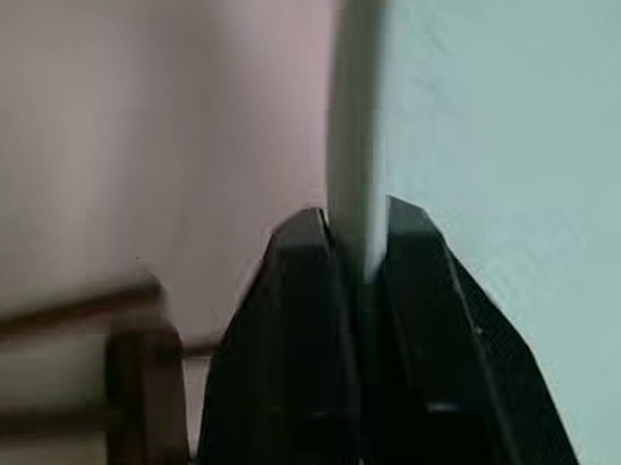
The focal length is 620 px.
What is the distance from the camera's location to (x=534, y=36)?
4.88 inches

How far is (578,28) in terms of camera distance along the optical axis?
0.132m

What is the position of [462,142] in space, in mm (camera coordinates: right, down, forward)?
(28, -17, 114)

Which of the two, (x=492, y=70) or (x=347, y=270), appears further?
(x=492, y=70)

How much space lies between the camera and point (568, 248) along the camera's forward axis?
13.4 centimetres

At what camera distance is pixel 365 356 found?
7.2 cm

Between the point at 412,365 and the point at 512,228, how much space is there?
69 millimetres

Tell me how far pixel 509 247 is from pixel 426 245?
0.187 feet

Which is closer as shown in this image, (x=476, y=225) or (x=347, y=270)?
(x=347, y=270)

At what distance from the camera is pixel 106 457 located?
21.5cm

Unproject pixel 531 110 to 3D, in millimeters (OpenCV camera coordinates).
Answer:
(45, -25, 126)

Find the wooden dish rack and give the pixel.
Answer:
[5, 425]

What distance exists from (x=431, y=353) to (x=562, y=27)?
9.3 cm

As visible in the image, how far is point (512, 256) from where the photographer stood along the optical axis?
4.91 inches

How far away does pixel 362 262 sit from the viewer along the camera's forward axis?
0.073 metres

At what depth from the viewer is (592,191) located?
138 mm
